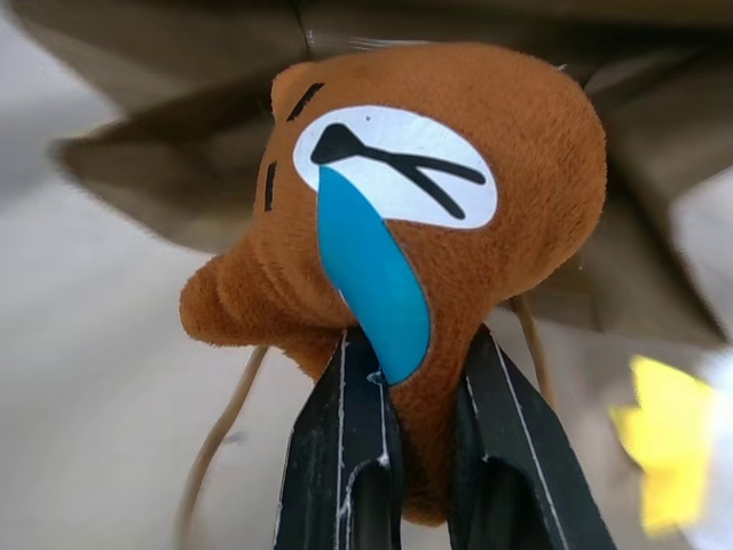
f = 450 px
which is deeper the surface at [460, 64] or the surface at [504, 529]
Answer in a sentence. Of the pair the surface at [460, 64] and the surface at [504, 529], the one farther out is the surface at [460, 64].
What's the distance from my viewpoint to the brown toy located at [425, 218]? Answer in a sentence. The brown toy located at [425, 218] is at a depth of 2.8 in.
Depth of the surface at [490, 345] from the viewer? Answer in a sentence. In this image, the depth of the surface at [490, 345] is roughly 3.1 in.
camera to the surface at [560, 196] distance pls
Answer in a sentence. From where the picture was taken, the surface at [560, 196] is about 3.2 in away.
